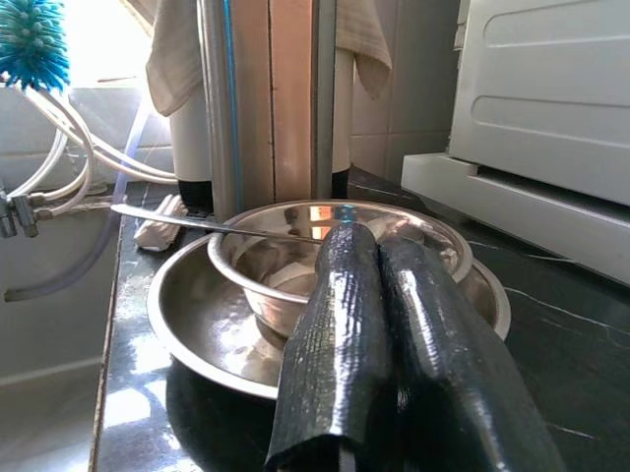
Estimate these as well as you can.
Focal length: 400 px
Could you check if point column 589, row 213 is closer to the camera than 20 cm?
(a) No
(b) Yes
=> a
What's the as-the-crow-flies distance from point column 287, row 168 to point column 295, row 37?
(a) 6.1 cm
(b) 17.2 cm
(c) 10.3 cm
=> c
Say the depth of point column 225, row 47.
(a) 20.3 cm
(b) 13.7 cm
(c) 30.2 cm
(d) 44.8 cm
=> c
